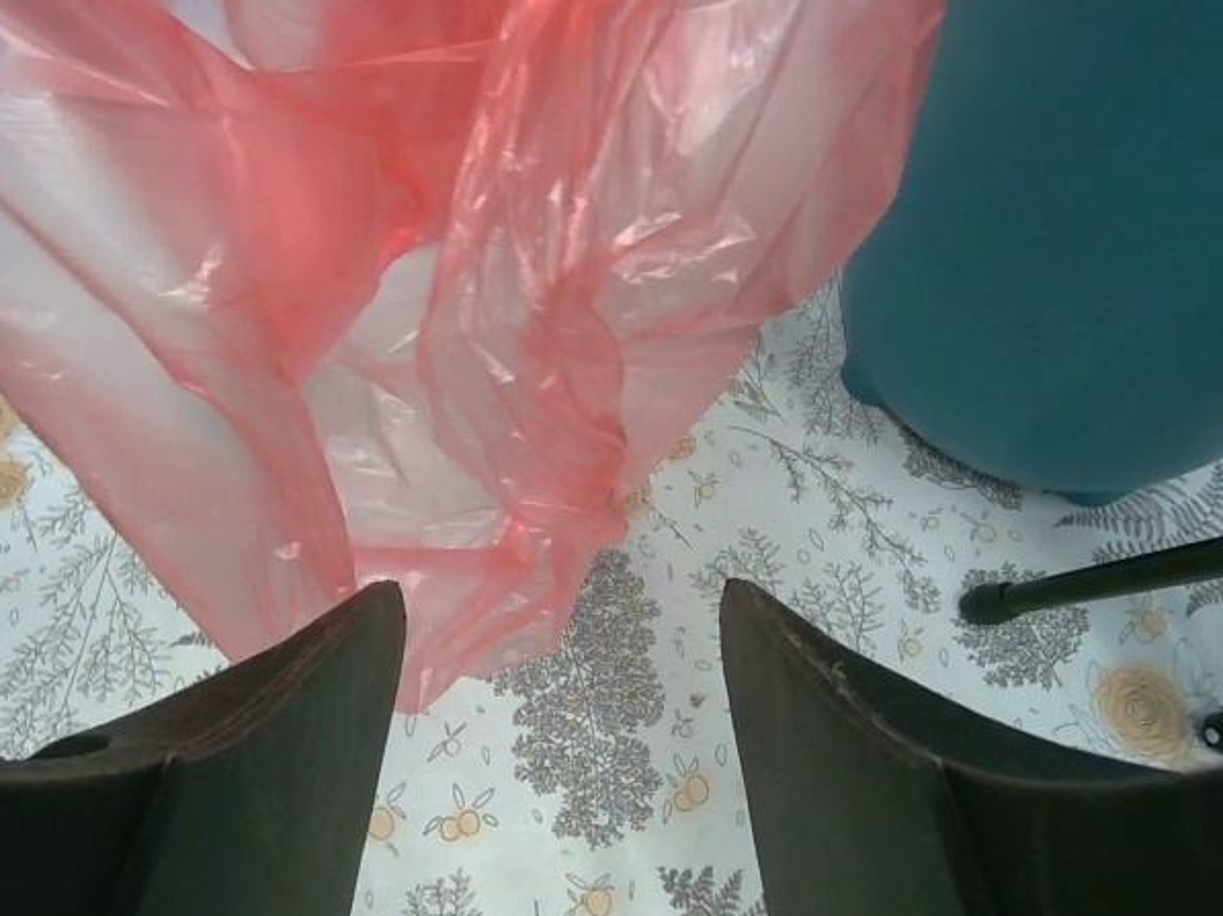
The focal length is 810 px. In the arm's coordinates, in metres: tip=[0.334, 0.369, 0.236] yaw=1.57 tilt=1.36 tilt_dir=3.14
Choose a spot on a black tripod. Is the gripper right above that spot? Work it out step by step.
Black tripod: at (1185, 564)
Where the gripper would land: (562, 779)
Gap right in the picture ≈ 0.207 m
Gap up in the picture ≈ 0.052 m
Picture right, in the arm's axes = (cos(yaw), sin(yaw)) = (cos(1.57), sin(1.57)) = (0.001, 1.000)
Picture up, in the arm's axes = (-sin(yaw), cos(yaw)) = (-1.000, 0.001)
Move = gap right * picture right + gap up * picture up = 0.207 * (0.001, 1.000) + 0.052 * (-1.000, 0.001) = (-0.052, 0.207) m
New position = tip + move = (0.334, 0.369) + (-0.052, 0.207) = (0.282, 0.576) m
Length of the move = sqrt((-0.052)^2 + 0.207^2) = 0.213 m
Lined up (within 0.02 m)? 0.213 >= 0.02, so no
